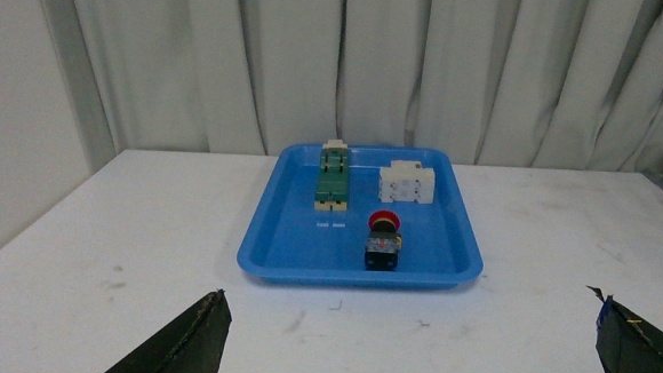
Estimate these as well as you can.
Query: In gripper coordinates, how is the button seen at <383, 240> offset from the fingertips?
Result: Right: 12 mm, down: 222 mm, forward: 338 mm.
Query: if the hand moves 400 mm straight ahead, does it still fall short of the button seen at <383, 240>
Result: No.
